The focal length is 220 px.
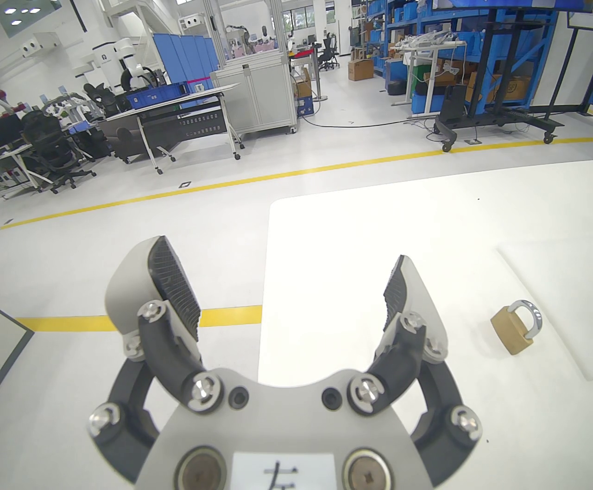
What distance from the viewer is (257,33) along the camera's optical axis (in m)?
3.053

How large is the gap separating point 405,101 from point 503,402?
4.077 meters

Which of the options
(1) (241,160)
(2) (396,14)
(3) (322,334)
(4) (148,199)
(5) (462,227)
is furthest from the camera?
(2) (396,14)

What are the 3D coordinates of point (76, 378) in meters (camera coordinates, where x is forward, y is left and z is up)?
(1.071, 1.117, -0.703)

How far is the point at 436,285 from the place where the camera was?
0.304 metres

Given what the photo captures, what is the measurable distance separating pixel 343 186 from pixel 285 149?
113.8 cm

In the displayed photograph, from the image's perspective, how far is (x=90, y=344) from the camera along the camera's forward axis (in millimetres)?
1206

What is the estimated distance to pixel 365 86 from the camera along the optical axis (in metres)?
4.323

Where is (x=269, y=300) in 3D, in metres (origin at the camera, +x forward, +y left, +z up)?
(0.335, 0.029, -0.084)

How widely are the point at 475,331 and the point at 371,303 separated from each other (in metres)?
0.123

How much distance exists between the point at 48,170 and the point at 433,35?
5730 mm

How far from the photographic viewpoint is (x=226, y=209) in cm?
193.0

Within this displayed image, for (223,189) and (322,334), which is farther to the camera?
(223,189)

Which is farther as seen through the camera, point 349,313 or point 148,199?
point 148,199

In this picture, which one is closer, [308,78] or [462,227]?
[462,227]

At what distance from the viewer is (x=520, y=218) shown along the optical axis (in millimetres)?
359

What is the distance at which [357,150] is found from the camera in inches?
90.08

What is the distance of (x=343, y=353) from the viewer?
266mm

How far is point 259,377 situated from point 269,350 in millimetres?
34

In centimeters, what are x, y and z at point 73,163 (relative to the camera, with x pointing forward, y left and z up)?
(338.6, 350.4, 133.1)

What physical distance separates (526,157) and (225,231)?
257.0 centimetres

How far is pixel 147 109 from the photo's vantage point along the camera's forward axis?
2281 millimetres

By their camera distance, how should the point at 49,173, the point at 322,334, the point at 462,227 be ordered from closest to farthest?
1. the point at 322,334
2. the point at 462,227
3. the point at 49,173
